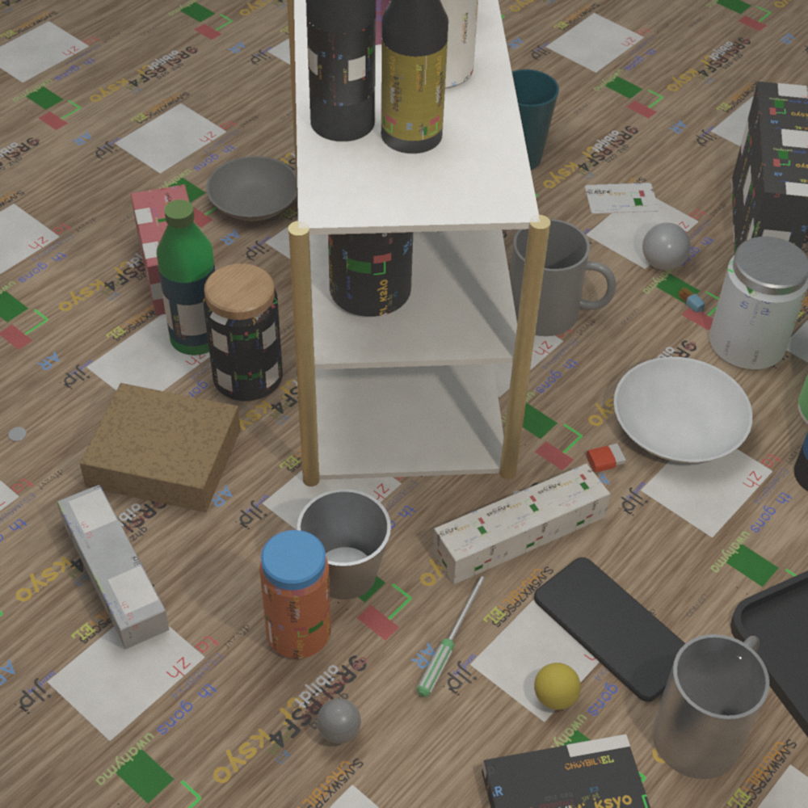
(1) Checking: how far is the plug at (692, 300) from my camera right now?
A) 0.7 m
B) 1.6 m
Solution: B) 1.6 m
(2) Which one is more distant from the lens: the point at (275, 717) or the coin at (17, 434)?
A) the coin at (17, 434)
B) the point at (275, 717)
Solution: A) the coin at (17, 434)
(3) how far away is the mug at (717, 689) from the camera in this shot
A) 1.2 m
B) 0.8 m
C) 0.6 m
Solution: A) 1.2 m
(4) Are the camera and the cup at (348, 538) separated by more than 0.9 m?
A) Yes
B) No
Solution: A) Yes
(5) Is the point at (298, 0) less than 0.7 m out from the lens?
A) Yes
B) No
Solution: B) No
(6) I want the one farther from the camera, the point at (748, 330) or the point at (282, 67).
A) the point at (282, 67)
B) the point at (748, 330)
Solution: A) the point at (282, 67)
